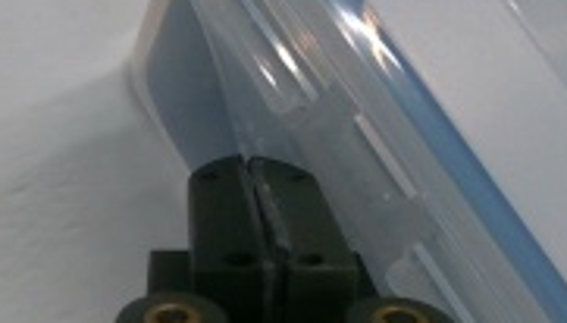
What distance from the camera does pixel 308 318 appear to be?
82 mm

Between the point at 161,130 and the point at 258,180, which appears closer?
the point at 258,180

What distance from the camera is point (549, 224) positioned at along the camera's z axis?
0.597ft

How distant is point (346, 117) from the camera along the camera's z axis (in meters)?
0.10

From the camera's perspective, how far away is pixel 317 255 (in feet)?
0.28

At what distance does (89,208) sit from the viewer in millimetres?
135

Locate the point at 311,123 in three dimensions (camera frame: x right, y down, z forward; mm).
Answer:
(4, -5, 104)

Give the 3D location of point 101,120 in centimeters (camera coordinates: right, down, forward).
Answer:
(-3.9, -0.9, 14.5)

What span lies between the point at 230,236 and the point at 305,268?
1.3cm

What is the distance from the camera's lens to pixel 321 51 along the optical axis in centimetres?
10.0

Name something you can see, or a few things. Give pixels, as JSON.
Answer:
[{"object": "box", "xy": [540, 92]}]

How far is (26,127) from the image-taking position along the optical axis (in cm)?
13.7

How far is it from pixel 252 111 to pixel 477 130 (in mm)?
90

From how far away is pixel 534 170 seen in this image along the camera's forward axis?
187mm

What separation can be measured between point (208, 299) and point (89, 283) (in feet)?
0.18

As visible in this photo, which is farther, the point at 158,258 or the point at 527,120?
the point at 527,120

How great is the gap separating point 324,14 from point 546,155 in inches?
4.49

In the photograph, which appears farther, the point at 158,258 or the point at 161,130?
the point at 161,130
